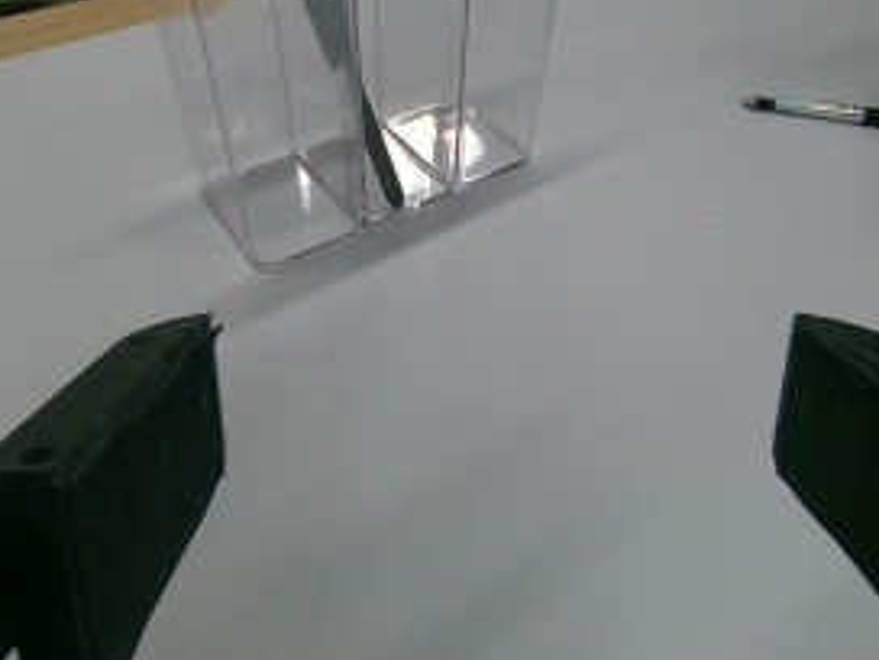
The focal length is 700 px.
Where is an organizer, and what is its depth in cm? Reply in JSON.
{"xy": [357, 40], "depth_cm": 20.9}
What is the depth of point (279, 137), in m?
0.217
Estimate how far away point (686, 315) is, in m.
0.242
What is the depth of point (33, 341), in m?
0.228
